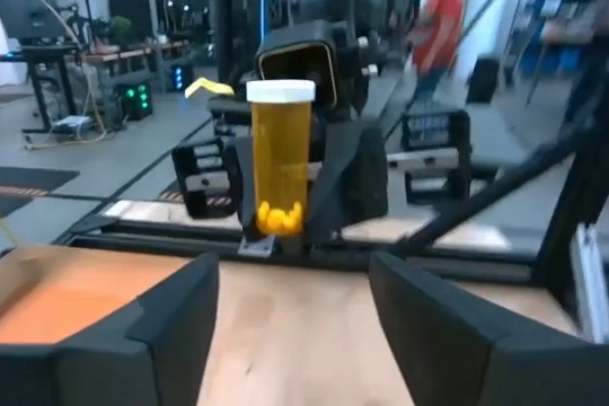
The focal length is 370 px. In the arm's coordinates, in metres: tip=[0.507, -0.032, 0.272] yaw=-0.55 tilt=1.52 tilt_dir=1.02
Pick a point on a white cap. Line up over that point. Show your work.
White cap: at (281, 91)
Going straight down, the gripper lands: below the picture
Gap right in the picture ≈ -0.003 m
Gap up in the picture ≈ 0.047 m
Picture right, in the arm's axes = (cos(yaw), sin(yaw)) = (cos(-0.55), sin(-0.55)) = (0.853, -0.523)
Picture up, in the arm's axes = (-sin(yaw), cos(yaw)) = (0.523, 0.853)
Move = gap right * picture right + gap up * picture up = -0.003 * (0.853, -0.523) + 0.047 * (0.523, 0.853) = (0.022, 0.042) m
Target = tip + move = (0.507, -0.032) + (0.022, 0.042) = (0.529, 0.010) m
Distance to move = sqrt(0.022^2 + 0.042^2) = 0.047 m
Lined up before the move (within 0.02 m)? 0.047 >= 0.02, so no
